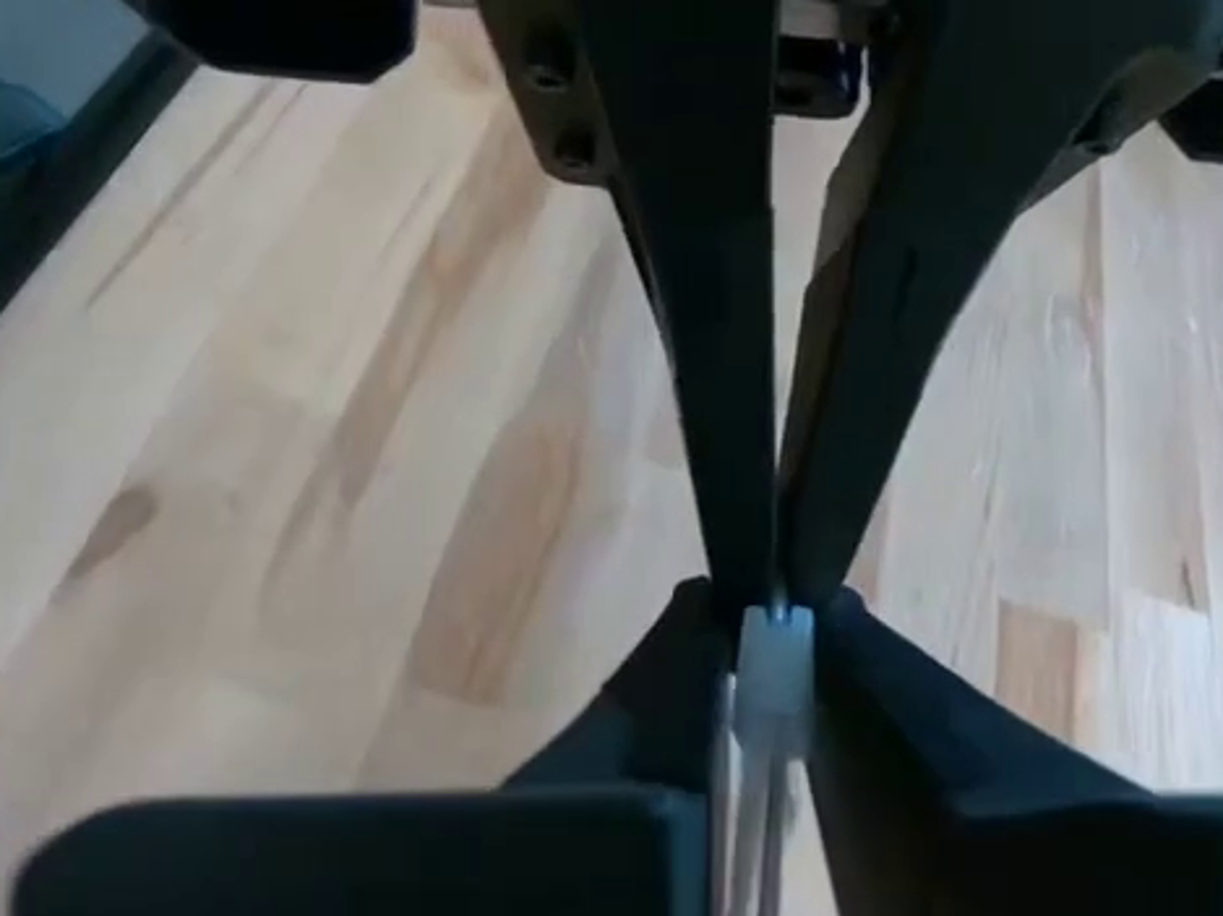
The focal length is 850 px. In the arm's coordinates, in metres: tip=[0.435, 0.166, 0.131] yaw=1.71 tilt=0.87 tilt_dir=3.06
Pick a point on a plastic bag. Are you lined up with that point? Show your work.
Plastic bag: at (767, 685)
Where the gripper would land if lowered straight down: (769, 617)
Gap right in the picture: about -0.006 m
Gap up in the picture: about -0.011 m
Picture right, in the arm's axes = (cos(yaw), sin(yaw)) = (cos(1.71), sin(1.71)) = (-0.139, 0.990)
Picture up, in the arm's axes = (-sin(yaw), cos(yaw)) = (-0.990, -0.139)
Move = gap right * picture right + gap up * picture up = -0.006 * (-0.139, 0.990) + (-0.011) * (-0.990, -0.139) = (0.012, -0.004) m
Goal = tip + move = (0.435, 0.166) + (0.012, -0.004) = (0.447, 0.162) m
Distance to move = sqrt(0.012^2 + (-0.004)^2) = 0.013 m
Lined up (within 0.02 m)? 0.013 < 0.02, so yes
